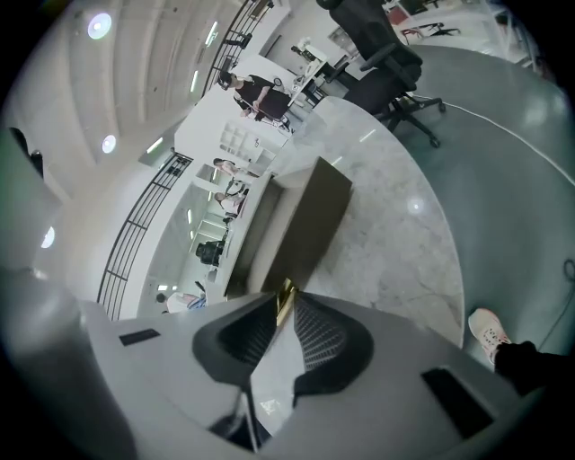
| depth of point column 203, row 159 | 400 cm |
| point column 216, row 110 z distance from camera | 269 cm |
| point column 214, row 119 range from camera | 288 cm |
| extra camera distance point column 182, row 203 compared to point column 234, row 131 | 66 cm |
